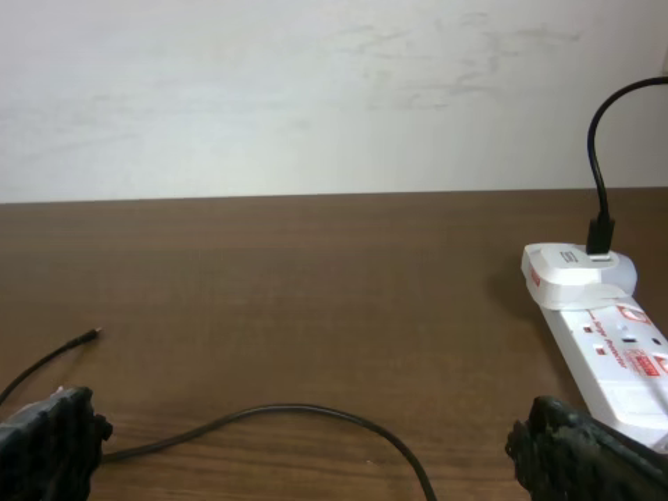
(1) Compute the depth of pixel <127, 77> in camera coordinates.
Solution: About 22.4 in.
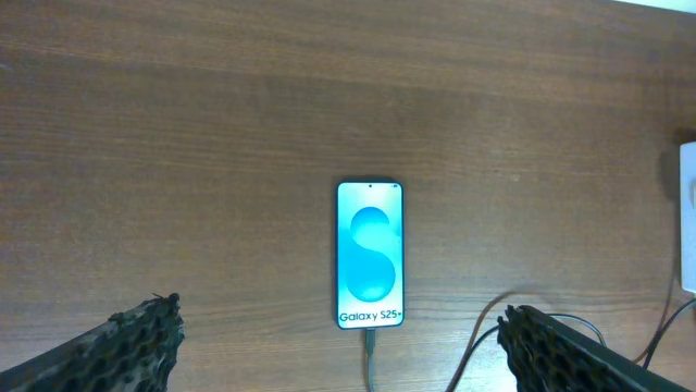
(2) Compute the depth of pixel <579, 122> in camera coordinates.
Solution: About 18.3 in.
